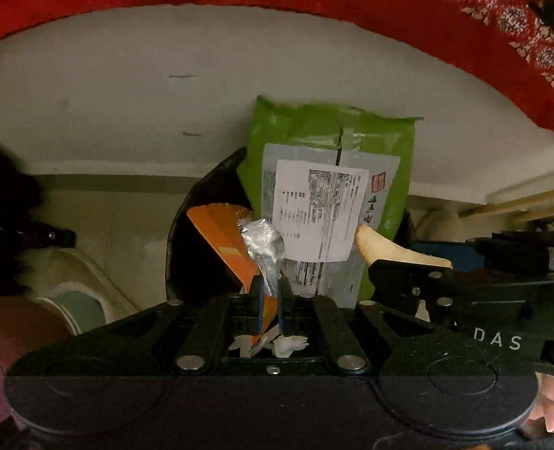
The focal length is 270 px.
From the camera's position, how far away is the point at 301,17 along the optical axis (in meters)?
0.15

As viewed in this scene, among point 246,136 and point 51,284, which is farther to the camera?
point 51,284

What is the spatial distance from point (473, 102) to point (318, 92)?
16.9 centimetres

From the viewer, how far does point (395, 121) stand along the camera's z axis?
0.24m

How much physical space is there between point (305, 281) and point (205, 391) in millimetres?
243

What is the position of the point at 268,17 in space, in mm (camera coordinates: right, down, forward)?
(-5, -141, 147)

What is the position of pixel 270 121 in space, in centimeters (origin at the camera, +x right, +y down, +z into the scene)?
(-0.6, -9.5, 24.1)

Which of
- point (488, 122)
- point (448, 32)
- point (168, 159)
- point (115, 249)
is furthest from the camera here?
point (115, 249)

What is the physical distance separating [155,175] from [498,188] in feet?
2.23

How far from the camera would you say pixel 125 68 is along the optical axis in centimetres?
18.2

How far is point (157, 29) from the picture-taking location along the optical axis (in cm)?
14.8

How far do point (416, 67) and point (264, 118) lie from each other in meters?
0.15

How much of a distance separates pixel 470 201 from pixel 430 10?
0.59 meters

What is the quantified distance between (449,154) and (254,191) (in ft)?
0.94

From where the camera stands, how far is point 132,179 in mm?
410

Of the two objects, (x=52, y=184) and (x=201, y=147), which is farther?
(x=52, y=184)

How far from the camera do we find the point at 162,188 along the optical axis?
1.459 feet

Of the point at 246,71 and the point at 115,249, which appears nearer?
the point at 246,71

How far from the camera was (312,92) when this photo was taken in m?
0.23

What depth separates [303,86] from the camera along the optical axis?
22.4cm

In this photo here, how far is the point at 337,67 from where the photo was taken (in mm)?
196

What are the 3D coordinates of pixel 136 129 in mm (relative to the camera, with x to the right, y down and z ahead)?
(-165, -113, 280)

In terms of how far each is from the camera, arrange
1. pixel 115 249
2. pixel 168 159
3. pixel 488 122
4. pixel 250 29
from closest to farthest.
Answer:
pixel 250 29, pixel 488 122, pixel 168 159, pixel 115 249
